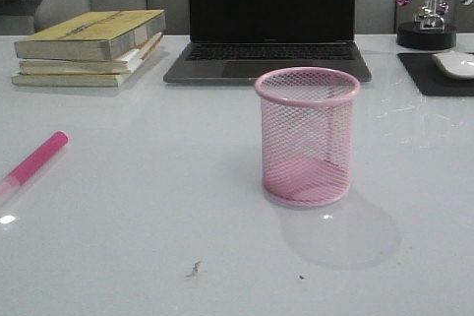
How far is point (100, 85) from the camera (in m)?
0.69
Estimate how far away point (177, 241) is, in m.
0.37
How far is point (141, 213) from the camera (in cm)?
40.7
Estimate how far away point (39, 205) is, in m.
0.42
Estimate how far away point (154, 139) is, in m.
0.54
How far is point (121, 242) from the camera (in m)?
0.37
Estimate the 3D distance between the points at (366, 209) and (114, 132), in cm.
30.6
